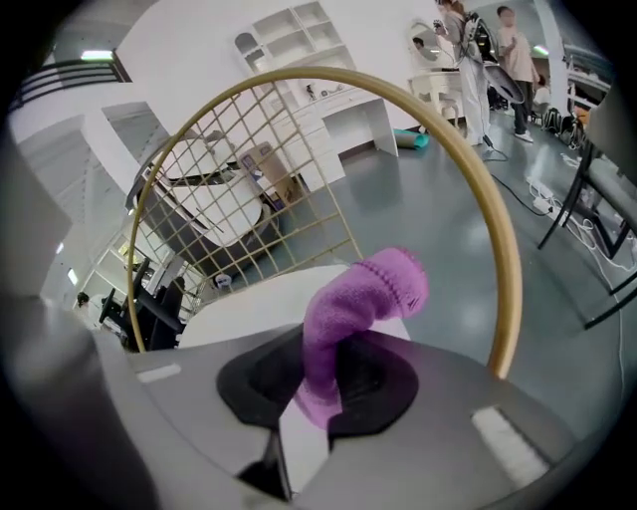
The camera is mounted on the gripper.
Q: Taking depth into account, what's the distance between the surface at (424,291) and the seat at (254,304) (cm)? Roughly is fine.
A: 25 centimeters
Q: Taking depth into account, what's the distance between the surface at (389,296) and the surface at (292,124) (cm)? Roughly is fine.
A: 149 centimeters
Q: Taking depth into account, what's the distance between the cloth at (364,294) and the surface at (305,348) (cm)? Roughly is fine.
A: 5 centimeters
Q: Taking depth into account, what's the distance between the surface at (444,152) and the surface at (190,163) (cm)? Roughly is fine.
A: 201 centimeters
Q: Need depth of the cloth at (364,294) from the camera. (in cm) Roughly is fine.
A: 8 centimeters
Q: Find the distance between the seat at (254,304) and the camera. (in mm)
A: 238 millimeters
